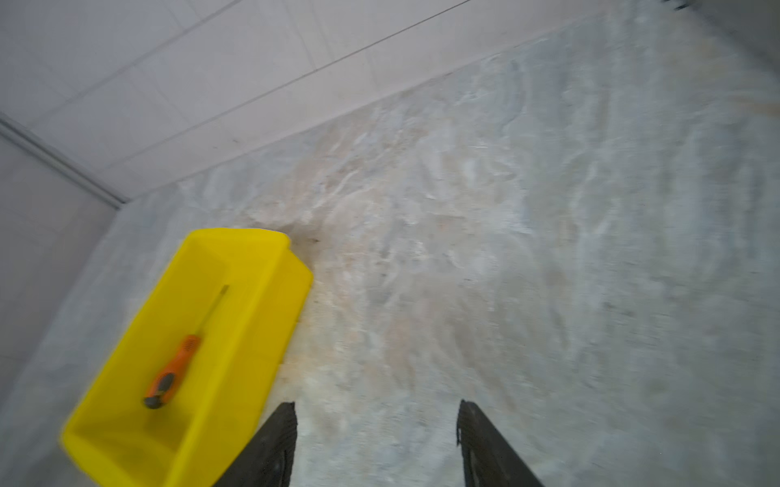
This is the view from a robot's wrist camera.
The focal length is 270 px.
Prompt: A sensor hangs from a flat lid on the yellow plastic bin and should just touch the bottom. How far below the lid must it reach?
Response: 2.8 inches

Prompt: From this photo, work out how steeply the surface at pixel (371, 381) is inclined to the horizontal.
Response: 0°

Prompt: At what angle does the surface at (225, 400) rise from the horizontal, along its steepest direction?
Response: 89°

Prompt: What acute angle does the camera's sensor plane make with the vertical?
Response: 50°

